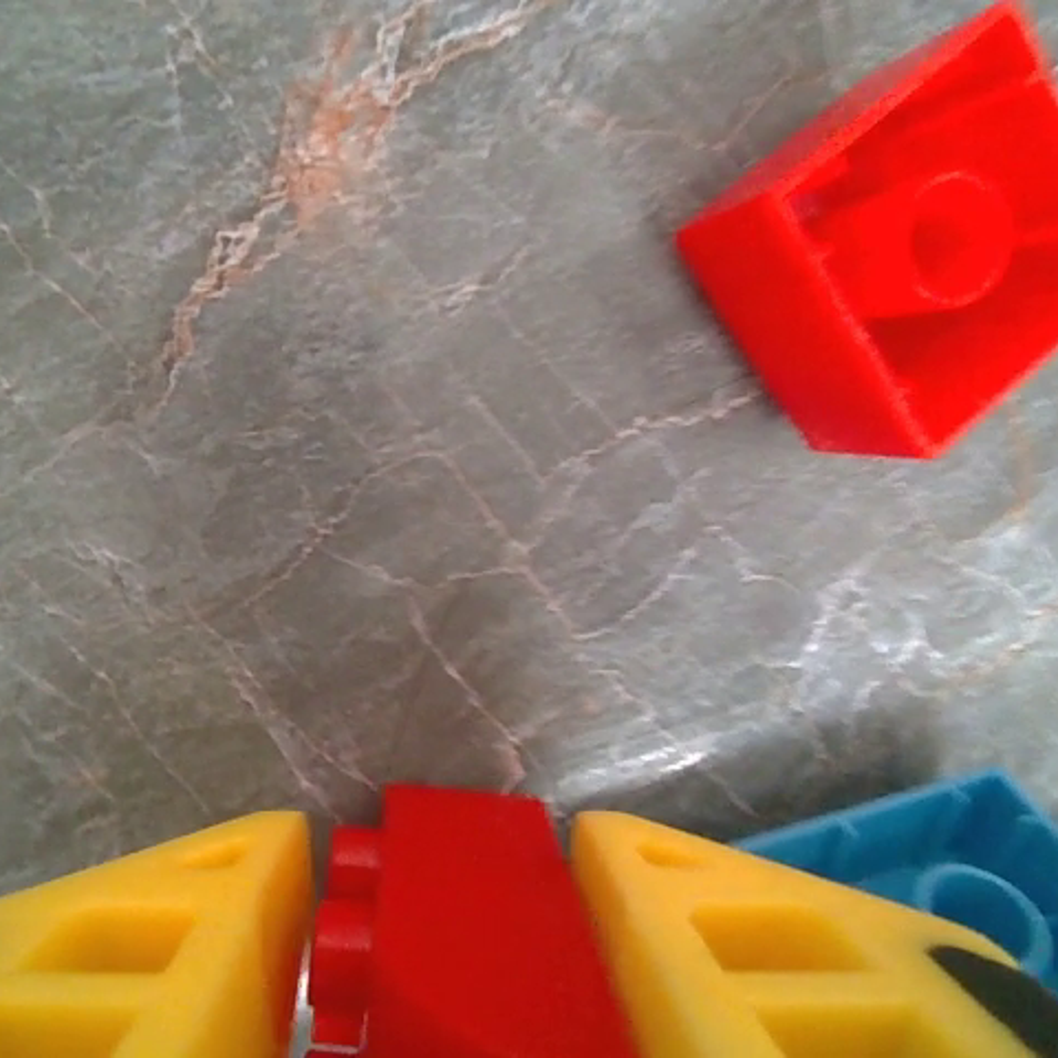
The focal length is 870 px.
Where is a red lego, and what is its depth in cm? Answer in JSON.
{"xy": [457, 959], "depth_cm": 7.5}
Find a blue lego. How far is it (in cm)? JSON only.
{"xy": [968, 882], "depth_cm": 10.0}
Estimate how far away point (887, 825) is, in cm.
10.9
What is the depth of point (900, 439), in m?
0.088
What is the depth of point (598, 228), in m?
0.100
